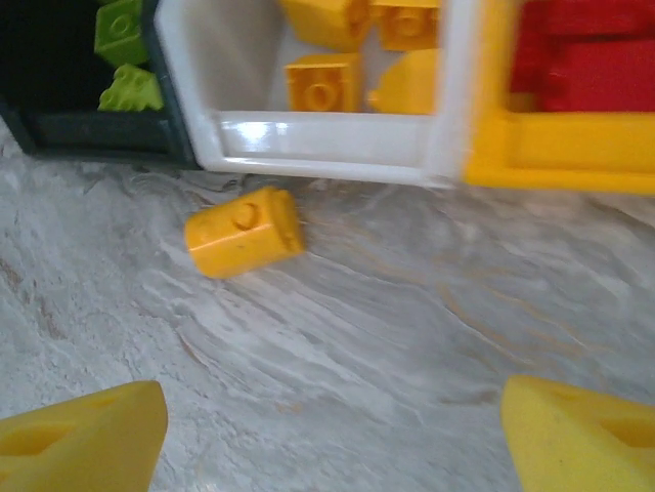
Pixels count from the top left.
Hey, if I nudge the gripper 33 cm forward, are the fingertips going to end up past the white bin at <228, 48>?
=> yes
In the wrist camera's frame, what's the left/right, up/down and forward/back translation from the white bin at <228, 48> to the lime green brick at <135, 91>?
=> left 6.4 cm, down 0.4 cm, forward 4.1 cm
If the robot picked up the yellow lego at <249, 233>, would it need to carry it left or right to reach the lime green brick at <135, 91>?
=> left
Judging by the image, which way, down or up, should the yellow lego at <249, 233> go to reach the lime green brick at <135, 91>?
=> up
Would a 24 cm forward shift leave the gripper's fingertips beyond the yellow lego at <249, 233>?
=> yes
